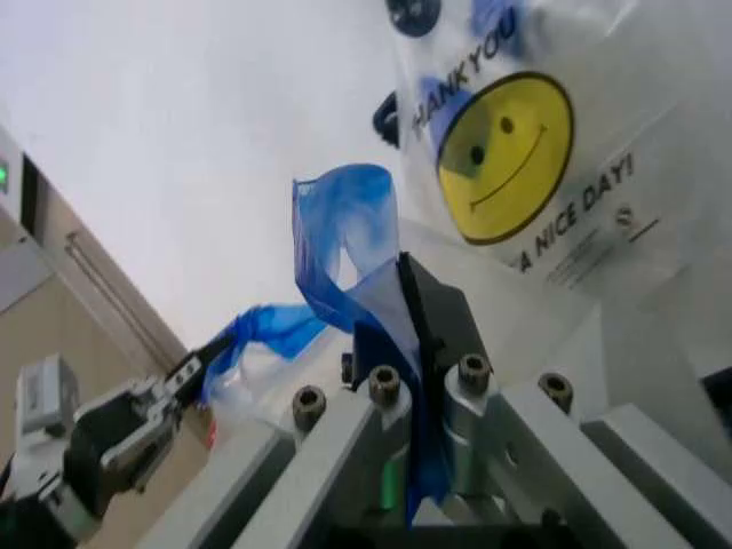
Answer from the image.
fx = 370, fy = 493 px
Quick one: depth of the spot at pixel column 618, row 29? Roughly is fine.
It's 13 inches away.

Please tell me the depth of the spot at pixel column 546, row 310 as seen from the camera. Roughly is fine.
It's roughly 16 inches from the lens.

Distance from camera: which is greater, the spot at pixel column 667, row 307 or the spot at pixel column 173, row 169?
That's the spot at pixel column 173, row 169.

distance camera the spot at pixel column 185, row 100
Roughly is fine.
Approximately 23 inches.

Distance of the spot at pixel column 427, row 217 from the lens? Roughly is fine.
20 inches or so.

